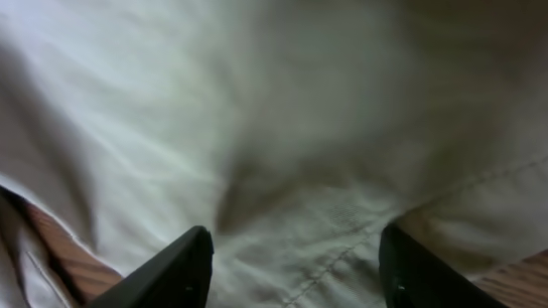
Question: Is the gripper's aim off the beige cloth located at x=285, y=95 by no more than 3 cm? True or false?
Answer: false

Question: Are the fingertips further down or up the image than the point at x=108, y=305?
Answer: up

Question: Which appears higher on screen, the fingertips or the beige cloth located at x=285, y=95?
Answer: the beige cloth located at x=285, y=95

